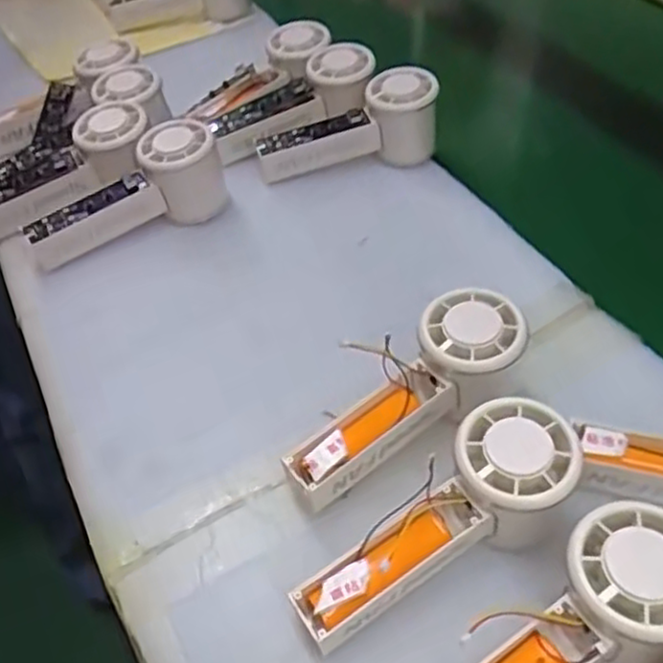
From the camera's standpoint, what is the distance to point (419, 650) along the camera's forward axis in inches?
12.75

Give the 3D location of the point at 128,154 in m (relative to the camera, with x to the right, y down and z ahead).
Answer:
(-0.150, -0.131, 0.518)

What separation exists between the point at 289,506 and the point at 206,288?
172mm

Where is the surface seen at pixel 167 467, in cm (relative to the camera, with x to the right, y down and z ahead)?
(-9.3, 7.7, 39.5)

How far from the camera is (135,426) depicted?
41.6 centimetres

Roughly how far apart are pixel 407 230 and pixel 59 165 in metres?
0.264

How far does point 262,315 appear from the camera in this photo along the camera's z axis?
471 mm

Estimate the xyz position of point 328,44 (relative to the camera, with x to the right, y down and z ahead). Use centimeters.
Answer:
(-0.3, -25.1, 61.1)

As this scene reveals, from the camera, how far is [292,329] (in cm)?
46.4

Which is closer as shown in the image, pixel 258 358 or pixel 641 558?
pixel 641 558

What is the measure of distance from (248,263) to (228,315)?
5.1cm

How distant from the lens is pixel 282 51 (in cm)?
61.3

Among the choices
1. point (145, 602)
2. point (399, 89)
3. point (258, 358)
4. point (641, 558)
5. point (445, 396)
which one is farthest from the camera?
point (399, 89)

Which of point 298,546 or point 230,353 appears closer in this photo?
point 298,546

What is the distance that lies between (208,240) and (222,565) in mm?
250

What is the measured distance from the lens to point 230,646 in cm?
32.9

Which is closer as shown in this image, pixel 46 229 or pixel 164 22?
pixel 46 229

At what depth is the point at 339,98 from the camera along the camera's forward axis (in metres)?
0.579

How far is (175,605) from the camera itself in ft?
1.112

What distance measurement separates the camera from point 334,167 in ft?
1.870

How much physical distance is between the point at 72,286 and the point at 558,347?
331mm

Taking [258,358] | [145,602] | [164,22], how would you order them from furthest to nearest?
[164,22]
[258,358]
[145,602]

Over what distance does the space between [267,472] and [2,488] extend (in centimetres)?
99.3
